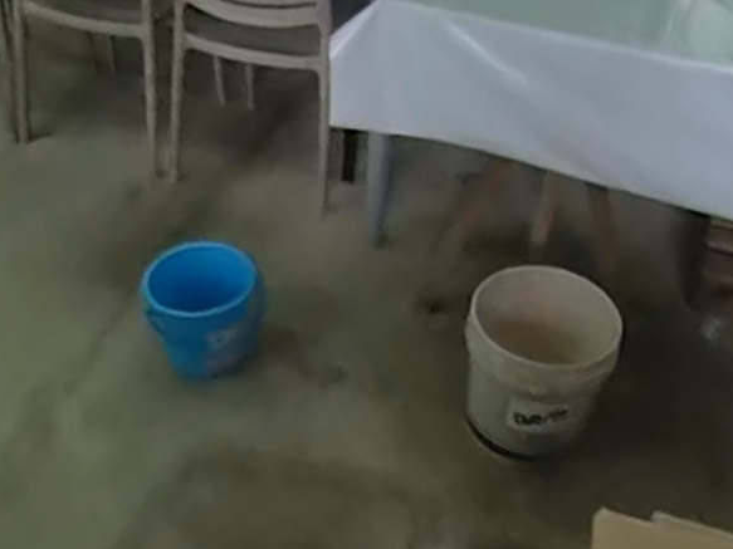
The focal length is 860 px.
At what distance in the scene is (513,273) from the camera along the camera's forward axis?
178.0 centimetres

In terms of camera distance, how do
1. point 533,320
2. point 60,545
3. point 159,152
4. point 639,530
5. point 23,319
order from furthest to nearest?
1. point 159,152
2. point 23,319
3. point 533,320
4. point 60,545
5. point 639,530

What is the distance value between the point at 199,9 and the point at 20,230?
0.779m

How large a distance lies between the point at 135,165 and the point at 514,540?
5.070 feet

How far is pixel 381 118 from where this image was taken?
1.827 metres

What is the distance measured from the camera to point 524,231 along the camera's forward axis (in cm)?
200.3

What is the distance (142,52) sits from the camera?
2446mm

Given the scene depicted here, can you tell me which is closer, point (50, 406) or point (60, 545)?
point (60, 545)

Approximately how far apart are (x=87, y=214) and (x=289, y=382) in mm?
870

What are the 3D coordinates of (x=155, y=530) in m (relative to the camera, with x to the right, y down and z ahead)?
(-0.398, 0.483, 1.656)

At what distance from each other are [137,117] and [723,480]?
6.322ft

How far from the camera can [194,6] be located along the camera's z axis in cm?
229.4

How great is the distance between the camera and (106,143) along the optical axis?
8.569 feet

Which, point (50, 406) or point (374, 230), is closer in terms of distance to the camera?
point (50, 406)

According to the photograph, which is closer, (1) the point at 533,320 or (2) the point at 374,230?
(1) the point at 533,320

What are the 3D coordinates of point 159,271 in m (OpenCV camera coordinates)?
(-0.448, -0.007, 1.869)

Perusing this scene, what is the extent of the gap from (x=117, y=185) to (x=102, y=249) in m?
0.248

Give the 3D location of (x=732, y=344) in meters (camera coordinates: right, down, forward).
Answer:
(0.886, 0.170, 2.062)

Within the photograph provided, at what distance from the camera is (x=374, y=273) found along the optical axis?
2.185 m

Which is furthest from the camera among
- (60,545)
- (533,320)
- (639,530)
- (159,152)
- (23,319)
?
(159,152)

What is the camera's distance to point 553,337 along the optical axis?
72.41 inches

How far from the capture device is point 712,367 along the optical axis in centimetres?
205.2

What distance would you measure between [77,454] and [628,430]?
1148 millimetres
